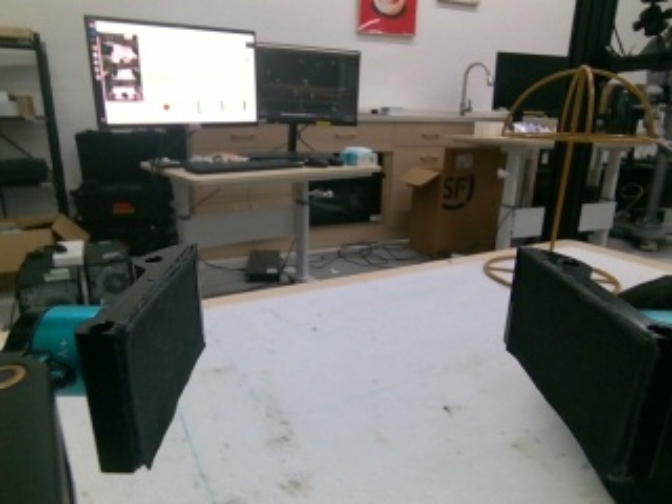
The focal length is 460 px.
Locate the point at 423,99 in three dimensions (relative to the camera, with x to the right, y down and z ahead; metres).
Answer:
(0.670, -1.183, 3.563)

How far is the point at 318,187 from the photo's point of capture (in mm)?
2851

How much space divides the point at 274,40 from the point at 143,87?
167.2cm

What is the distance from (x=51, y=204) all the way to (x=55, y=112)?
0.560 meters

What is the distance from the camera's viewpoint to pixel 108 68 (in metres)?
1.503

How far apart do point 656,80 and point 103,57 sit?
3558mm

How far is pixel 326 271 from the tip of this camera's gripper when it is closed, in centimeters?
241.2

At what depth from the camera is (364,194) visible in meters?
2.990

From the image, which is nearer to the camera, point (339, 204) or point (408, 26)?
point (339, 204)

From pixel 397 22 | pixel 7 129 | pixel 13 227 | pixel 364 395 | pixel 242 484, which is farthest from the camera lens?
pixel 397 22

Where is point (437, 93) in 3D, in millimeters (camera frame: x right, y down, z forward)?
(791, -1242, 3598)

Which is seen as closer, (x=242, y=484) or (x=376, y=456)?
(x=242, y=484)

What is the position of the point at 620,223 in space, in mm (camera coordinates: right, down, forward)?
(2109, -212, 3489)

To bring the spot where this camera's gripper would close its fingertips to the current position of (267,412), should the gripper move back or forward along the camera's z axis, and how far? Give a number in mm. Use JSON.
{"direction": "forward", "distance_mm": 191}

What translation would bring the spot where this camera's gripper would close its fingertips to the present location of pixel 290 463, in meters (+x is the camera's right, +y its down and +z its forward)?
(-0.030, 0.115, 0.147)

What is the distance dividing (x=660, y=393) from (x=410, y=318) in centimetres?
39.9

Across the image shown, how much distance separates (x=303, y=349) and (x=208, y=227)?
1.597 m

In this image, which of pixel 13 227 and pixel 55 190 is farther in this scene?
pixel 55 190

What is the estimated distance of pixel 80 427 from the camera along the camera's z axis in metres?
0.277

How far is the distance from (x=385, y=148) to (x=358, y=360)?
2.694 meters

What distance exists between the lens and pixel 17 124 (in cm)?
259.2

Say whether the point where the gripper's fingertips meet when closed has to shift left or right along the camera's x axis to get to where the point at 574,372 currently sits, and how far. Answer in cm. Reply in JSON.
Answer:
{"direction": "right", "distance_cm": 3.9}

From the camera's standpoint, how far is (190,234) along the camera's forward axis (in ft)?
6.039

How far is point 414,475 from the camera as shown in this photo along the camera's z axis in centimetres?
25.7

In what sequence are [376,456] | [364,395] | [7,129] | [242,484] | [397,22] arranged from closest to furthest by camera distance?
1. [242,484]
2. [376,456]
3. [364,395]
4. [7,129]
5. [397,22]

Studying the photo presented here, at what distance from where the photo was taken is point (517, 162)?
7.482ft

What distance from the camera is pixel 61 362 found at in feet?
0.240
